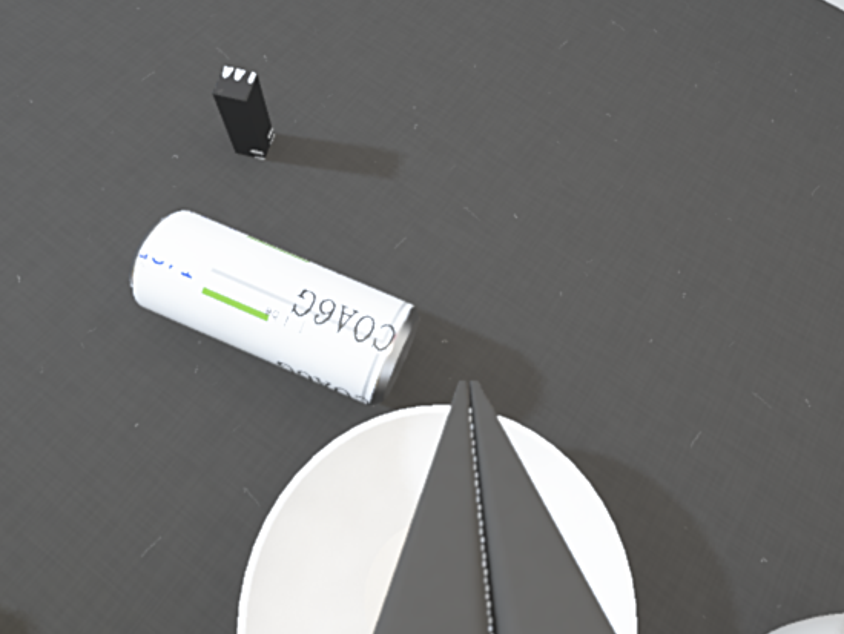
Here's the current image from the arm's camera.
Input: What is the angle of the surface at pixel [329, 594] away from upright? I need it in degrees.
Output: 53
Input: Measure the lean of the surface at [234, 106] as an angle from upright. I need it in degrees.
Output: 1
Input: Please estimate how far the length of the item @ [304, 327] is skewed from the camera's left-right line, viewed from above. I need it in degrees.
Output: 23
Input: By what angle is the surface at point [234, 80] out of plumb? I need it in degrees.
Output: 90
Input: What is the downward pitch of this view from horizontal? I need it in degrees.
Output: 70
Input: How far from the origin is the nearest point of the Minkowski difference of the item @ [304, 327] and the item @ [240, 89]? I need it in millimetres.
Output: 59
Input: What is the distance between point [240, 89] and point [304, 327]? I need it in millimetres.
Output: 136
